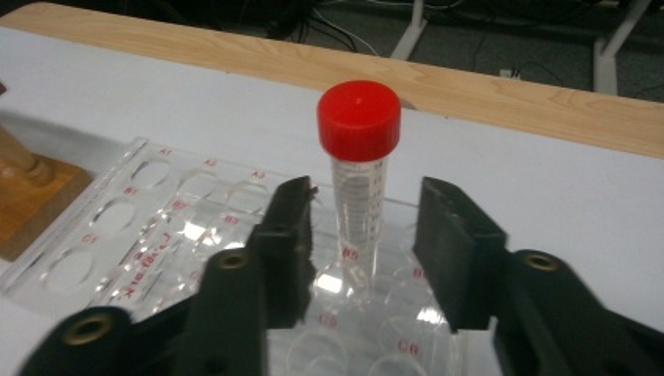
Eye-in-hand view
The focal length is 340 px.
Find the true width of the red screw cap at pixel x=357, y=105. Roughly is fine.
2 centimeters.
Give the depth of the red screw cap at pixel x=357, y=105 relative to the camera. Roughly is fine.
8 centimeters.
